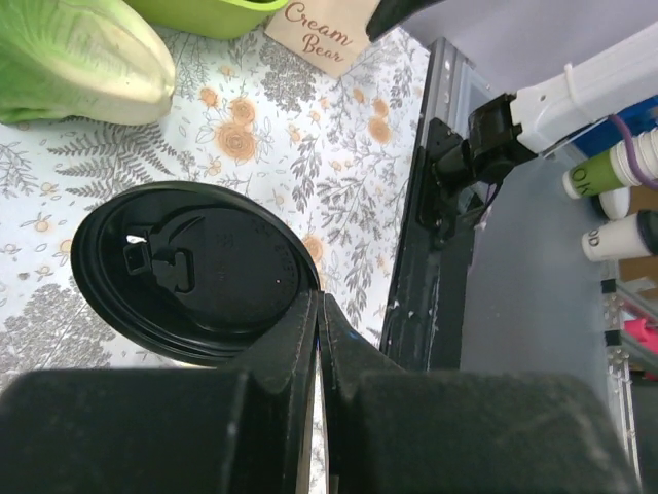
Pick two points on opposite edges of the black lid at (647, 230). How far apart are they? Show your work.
Real size ≈ 7.2 cm
Edge pixels: (647, 210), (647, 249)
Apparent size = 249 − 210 = 39 px
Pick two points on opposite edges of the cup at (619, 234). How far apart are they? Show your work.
Real size ≈ 7.2 cm
Edge pixels: (618, 220), (623, 258)
Apparent size = √((623 − 618)² + (258 − 220)²) = 38 px
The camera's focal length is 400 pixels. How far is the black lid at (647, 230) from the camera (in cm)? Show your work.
Depth = focal length × real size ÷ apparent size = 400 × 7.2 ÷ 39 = 73.8 cm
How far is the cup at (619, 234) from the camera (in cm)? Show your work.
Depth = focal length × real size ÷ apparent size = 400 × 7.2 ÷ 38 = 75.8 cm
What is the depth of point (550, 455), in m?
0.030
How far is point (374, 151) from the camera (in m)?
0.547
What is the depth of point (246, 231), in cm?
14.5
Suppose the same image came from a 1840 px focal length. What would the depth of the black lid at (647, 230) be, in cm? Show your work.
Depth = focal length × real size ÷ apparent size = 1840 × 7.2 ÷ 39 = 339.7 cm
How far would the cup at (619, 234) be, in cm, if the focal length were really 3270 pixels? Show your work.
Depth = focal length × real size ÷ apparent size = 3270 × 7.2 ÷ 38 = 619.6 cm
